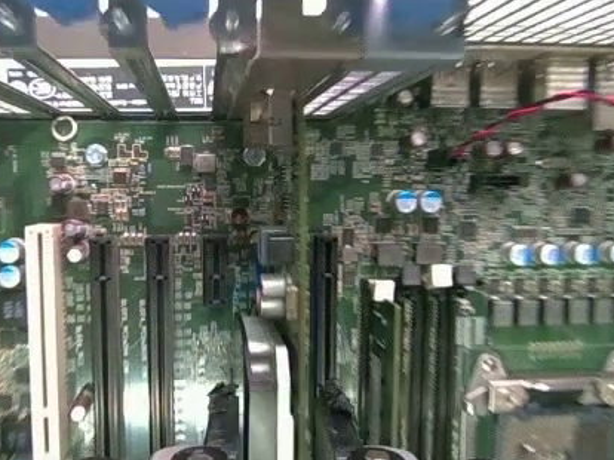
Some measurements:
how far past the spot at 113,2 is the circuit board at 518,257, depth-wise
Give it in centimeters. 13.2
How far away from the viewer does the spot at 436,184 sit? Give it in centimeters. 23.0
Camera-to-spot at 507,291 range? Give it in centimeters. 23.8
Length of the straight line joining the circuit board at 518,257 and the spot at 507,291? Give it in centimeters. 1.5
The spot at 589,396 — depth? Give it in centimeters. 24.6
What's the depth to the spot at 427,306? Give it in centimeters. 22.8
